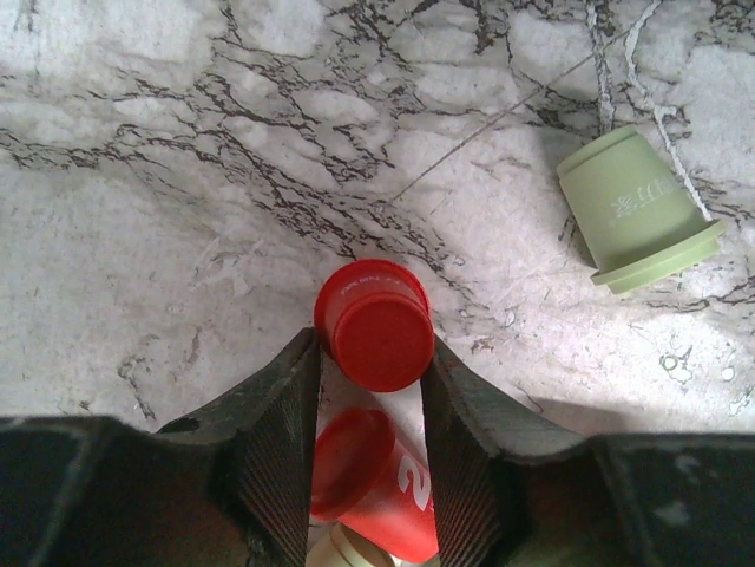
Could you estimate how far the green-lidded jar at <643, 227> is from the camera?
Approximately 4.8 inches.

What side-to-side motion aligns the claw with the green-lidded jar at <643, 227>?
Right: 3.0 inches.

